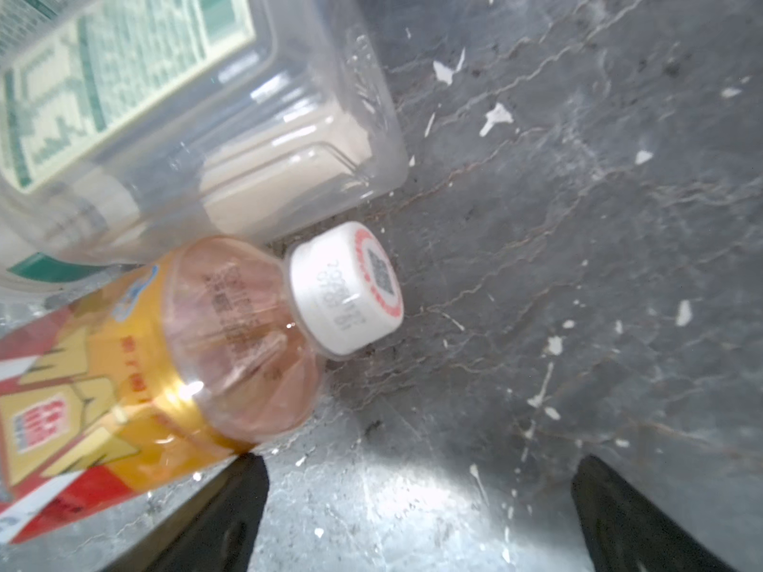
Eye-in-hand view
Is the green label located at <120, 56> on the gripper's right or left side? With the gripper as reference, the green label located at <120, 56> sits to the left.
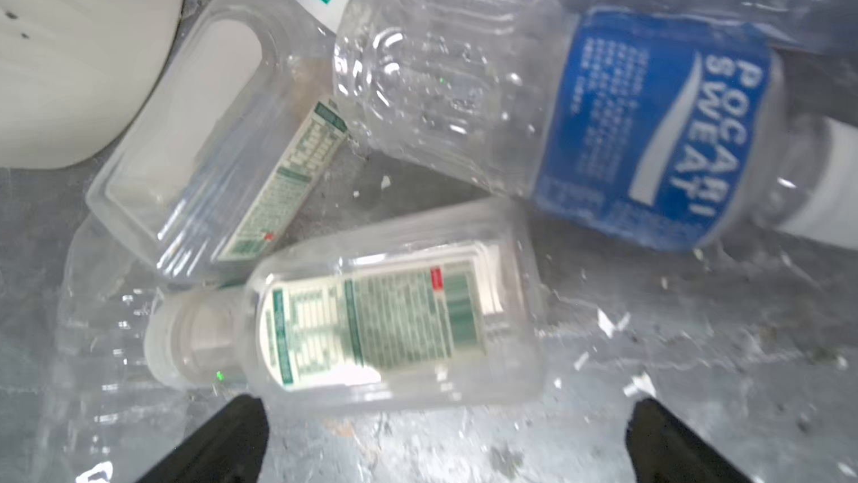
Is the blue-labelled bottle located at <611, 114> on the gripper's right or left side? With the gripper as reference, the blue-labelled bottle located at <611, 114> sits to the right.
